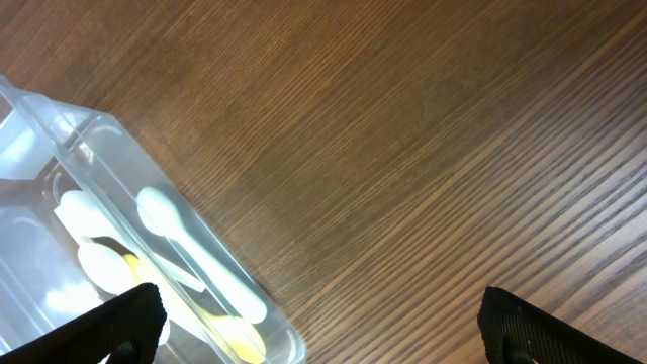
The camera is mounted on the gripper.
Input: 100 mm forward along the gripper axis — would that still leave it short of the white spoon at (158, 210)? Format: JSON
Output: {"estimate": true}
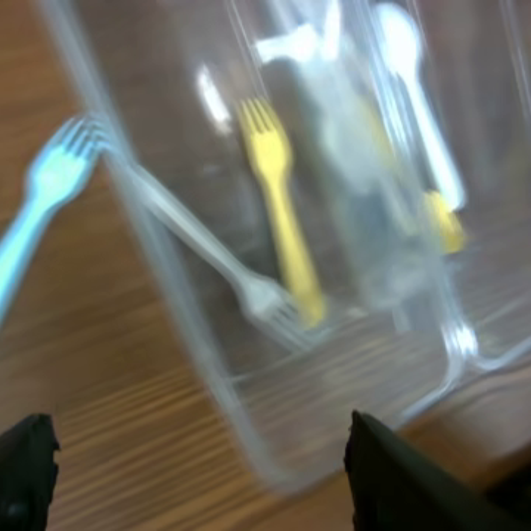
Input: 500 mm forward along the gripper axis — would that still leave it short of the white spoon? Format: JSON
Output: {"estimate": false}
